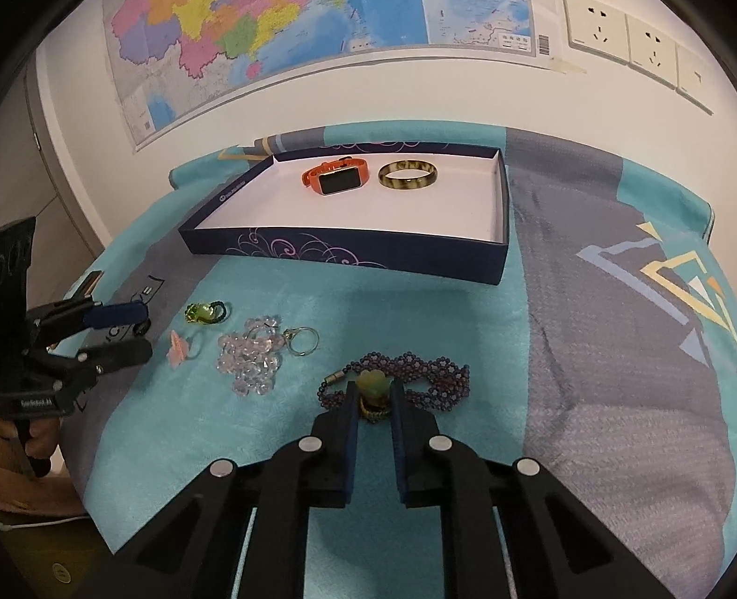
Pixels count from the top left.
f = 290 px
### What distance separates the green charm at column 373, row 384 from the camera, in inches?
4.7 inches

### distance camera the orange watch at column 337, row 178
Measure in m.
0.271 meters

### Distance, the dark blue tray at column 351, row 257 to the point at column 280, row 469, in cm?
15.1 centimeters

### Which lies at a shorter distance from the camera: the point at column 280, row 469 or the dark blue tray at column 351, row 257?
the point at column 280, row 469

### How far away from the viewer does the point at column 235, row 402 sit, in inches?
5.4 inches

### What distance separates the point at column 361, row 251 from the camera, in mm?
186 millimeters

